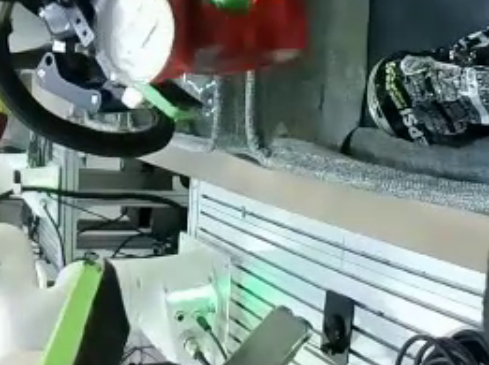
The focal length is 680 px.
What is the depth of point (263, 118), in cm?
50.1
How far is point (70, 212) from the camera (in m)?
2.393
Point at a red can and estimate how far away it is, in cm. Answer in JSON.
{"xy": [162, 32], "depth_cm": 31.8}
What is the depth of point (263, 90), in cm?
50.3
